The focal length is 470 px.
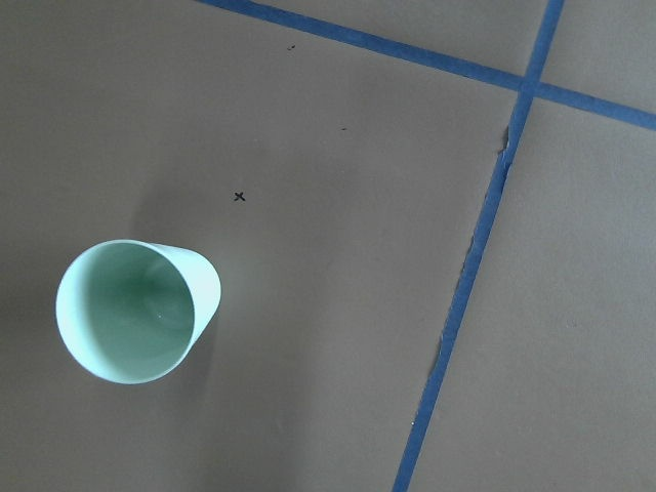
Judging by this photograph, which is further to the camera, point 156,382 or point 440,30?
point 156,382

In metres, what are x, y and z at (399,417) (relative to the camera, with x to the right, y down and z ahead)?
(0.048, 0.120, 0.327)

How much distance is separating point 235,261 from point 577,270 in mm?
230

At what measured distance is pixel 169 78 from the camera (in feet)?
1.057

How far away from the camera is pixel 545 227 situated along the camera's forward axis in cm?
31.5

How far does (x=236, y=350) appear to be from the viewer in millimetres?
330

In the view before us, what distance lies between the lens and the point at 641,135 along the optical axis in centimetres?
30.9

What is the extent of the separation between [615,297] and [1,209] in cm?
42.6

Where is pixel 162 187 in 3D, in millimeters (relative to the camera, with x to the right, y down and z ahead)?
(-115, -40, 326)

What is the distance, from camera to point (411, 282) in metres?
0.321

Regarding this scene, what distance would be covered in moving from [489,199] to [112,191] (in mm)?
257

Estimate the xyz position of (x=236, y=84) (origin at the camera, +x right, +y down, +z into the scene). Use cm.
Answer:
(-6.3, -10.8, 32.0)

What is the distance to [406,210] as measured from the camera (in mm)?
319

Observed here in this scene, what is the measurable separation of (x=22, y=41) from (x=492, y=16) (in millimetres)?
320

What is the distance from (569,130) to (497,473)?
9.30 inches

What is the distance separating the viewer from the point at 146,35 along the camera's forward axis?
12.65 inches

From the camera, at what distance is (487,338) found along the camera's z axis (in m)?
0.321

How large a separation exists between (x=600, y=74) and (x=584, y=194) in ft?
0.257

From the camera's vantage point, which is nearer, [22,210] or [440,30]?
[440,30]

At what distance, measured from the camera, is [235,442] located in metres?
0.334
